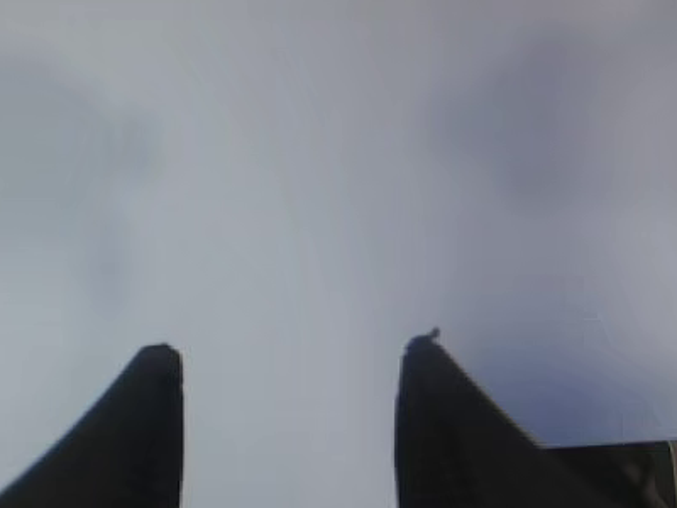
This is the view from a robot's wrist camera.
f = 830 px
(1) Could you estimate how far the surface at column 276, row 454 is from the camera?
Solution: 31.6 centimeters
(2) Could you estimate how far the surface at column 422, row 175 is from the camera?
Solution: 32.4 centimeters
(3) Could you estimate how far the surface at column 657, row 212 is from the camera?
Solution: 34.1 centimeters
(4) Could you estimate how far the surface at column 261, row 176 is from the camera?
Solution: 31.3 centimeters
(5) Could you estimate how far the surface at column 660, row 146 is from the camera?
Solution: 34.1 centimeters
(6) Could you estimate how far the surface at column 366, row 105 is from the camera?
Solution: 31.9 centimeters
